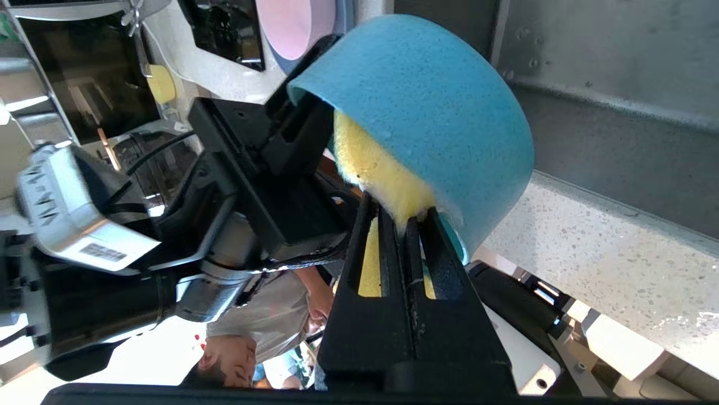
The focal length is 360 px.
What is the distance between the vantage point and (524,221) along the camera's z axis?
364mm

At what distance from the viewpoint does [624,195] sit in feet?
1.021

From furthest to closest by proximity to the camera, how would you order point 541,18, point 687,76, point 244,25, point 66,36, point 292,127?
point 66,36 → point 244,25 → point 541,18 → point 687,76 → point 292,127

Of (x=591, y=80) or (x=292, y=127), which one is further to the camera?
(x=591, y=80)

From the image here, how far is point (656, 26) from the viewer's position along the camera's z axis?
1.299 feet

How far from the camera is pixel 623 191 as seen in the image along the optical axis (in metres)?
0.316

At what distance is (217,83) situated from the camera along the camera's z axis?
77.9cm

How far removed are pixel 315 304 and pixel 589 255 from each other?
109.7 cm

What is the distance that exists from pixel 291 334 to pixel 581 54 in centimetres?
132.2

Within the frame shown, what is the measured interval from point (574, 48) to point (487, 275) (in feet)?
1.109

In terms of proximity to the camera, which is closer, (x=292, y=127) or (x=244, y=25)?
(x=292, y=127)

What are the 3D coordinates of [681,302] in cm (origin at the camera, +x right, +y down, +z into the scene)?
(25.6, 7.8, 28.5)

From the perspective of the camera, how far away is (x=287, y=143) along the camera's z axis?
0.598 feet

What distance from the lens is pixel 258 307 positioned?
1.284m

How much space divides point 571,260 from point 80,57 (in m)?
1.498

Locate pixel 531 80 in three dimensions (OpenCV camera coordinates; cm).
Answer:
(24.7, -17.8, 51.6)

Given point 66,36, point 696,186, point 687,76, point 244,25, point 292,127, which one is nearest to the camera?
point 292,127

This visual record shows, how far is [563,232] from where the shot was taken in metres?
0.337

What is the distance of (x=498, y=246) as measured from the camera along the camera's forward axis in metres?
0.401

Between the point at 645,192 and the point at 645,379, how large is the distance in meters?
1.049

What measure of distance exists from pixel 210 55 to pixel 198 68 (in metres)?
0.101

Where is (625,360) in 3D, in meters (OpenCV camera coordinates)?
(0.748, 0.441, 1.006)
